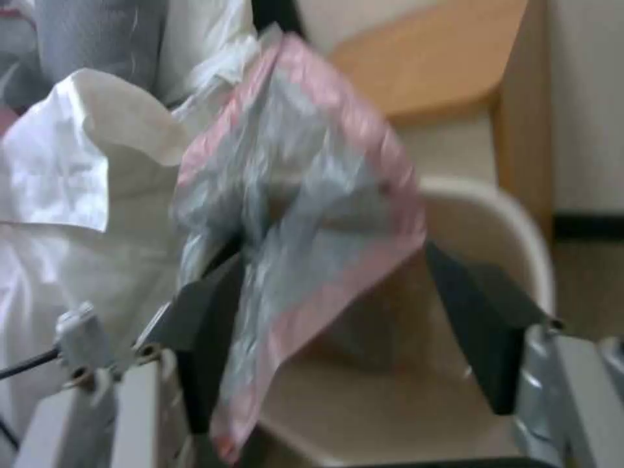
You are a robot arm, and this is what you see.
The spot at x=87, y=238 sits 425 mm from the camera.
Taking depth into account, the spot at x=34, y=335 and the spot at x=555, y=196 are 919 mm apart.
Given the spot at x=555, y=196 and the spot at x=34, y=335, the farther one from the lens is the spot at x=555, y=196.
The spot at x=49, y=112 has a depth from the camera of 365 mm.
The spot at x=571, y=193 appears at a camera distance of 641 mm.
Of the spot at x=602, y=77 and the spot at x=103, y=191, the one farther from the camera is the spot at x=602, y=77.
